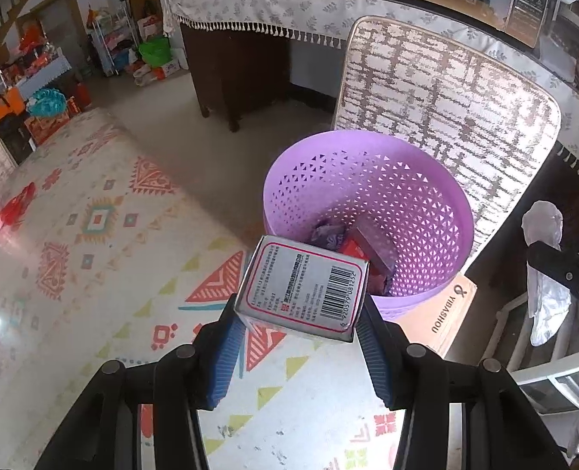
Query: Is there a small white box in this image?
Result: yes
Query: Where in the image can you see a purple basket? Not visible? Then just say 'none'.
Result: (424, 186)
Query: Which of pixel (202, 322) and the table seen at (286, 18) is the camera farther from? Not visible? Then just say 'none'.
Result: the table seen at (286, 18)
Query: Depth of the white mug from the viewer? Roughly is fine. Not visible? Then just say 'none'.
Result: none
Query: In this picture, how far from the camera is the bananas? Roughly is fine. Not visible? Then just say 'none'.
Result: none
